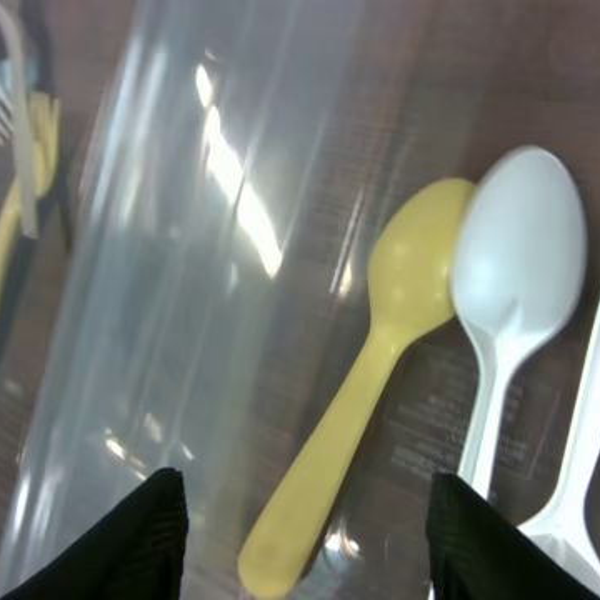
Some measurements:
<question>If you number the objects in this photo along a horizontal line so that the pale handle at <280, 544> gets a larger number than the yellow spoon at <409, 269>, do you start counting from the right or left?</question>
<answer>Right</answer>
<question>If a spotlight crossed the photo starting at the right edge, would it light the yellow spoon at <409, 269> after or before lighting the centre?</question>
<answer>Before</answer>
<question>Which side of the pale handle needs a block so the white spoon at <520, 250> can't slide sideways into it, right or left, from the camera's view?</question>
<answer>Right</answer>
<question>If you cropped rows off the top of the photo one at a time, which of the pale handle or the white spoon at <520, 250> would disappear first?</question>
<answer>The white spoon</answer>
